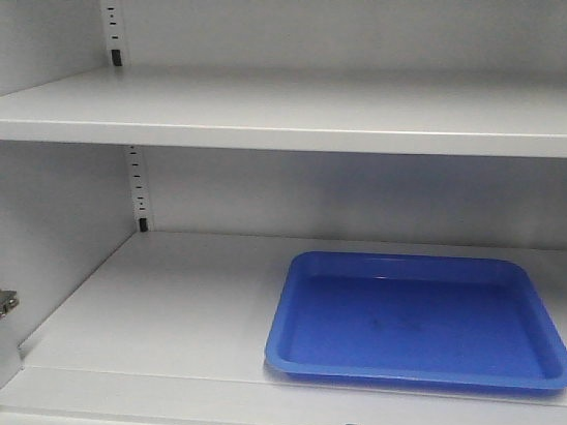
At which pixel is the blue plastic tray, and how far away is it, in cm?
(435, 319), 66.1 cm
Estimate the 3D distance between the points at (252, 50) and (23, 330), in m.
0.50
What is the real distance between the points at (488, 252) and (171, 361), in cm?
52.2
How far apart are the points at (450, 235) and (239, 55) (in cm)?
44.7
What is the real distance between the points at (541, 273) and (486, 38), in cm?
35.7
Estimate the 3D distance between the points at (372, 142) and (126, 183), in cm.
55.4
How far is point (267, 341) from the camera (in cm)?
62.3
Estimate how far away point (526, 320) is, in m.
0.65
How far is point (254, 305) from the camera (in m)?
0.69
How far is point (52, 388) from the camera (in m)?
0.55
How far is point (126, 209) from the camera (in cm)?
85.0
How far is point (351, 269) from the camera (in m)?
0.76
